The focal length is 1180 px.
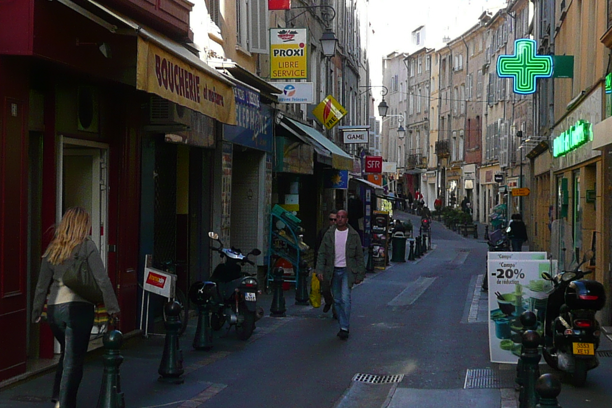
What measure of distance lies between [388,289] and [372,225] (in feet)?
37.2

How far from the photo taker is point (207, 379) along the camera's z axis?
1195cm

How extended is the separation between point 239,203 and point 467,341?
782cm

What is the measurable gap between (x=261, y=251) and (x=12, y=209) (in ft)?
27.1

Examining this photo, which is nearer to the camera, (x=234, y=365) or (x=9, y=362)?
(x=9, y=362)

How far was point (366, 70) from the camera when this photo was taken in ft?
168

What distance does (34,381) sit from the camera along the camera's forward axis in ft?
36.5

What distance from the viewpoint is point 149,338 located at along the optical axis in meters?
15.2

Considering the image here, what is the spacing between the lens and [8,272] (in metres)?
10.7

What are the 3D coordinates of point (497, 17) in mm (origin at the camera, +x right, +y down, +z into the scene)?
(10136, -9897, 62071)

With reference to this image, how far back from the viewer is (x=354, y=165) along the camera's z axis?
30959mm

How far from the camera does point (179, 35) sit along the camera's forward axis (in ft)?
50.1

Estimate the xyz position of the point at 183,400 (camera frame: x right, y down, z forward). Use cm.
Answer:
(-110, 176, 1062)

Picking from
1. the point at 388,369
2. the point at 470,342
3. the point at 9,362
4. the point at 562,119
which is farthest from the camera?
the point at 562,119

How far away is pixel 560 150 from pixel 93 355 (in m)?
9.79

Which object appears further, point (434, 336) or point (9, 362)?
point (434, 336)

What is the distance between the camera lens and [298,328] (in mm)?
16922

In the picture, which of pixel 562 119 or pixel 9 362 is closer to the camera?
pixel 9 362

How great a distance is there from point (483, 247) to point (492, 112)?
1451cm

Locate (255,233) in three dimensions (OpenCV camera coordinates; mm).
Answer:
(-969, 555, 22638)

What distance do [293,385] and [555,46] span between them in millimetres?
19893

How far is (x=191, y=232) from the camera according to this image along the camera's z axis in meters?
18.9

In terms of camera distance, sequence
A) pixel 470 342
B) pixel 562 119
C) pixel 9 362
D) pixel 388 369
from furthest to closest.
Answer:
1. pixel 562 119
2. pixel 470 342
3. pixel 388 369
4. pixel 9 362
